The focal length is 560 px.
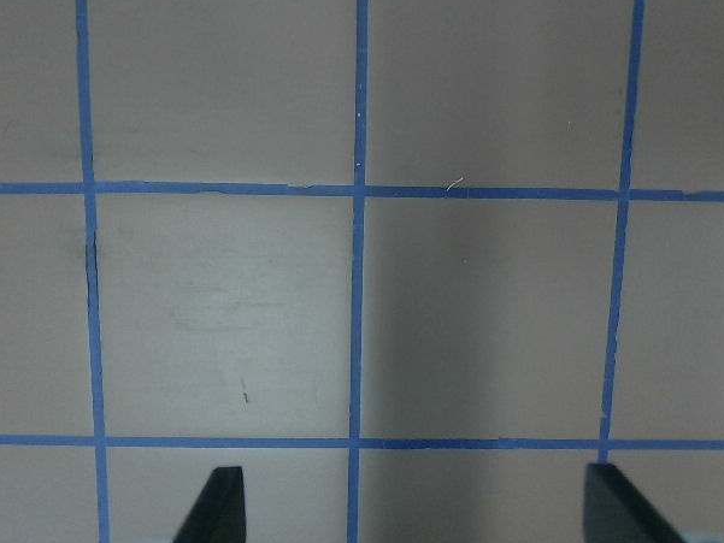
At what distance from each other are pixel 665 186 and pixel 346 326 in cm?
31.9

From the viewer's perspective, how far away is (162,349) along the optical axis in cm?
51.9

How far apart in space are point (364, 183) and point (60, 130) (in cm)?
27.1

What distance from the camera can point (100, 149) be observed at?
1.628 feet

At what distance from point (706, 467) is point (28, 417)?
0.653 metres

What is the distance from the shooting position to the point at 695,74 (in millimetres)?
491

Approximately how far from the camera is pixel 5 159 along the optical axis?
0.497 metres

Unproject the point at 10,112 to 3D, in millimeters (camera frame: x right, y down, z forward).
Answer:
(-309, -140, 492)

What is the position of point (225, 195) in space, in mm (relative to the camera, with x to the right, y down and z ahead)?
(-122, -68, 502)

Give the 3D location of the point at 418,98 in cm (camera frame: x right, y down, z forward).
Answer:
(5.0, -15.3, 49.3)

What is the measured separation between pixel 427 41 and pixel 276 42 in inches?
5.16

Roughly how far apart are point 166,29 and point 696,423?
609 millimetres

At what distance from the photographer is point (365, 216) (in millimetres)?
505

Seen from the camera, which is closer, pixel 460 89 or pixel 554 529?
pixel 460 89

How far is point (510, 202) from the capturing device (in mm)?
504

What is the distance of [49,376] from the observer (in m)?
0.521

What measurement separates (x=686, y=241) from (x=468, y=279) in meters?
0.204

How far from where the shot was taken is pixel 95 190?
1.642 ft

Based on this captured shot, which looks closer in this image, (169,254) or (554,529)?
(169,254)

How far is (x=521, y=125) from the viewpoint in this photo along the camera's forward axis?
0.496 m
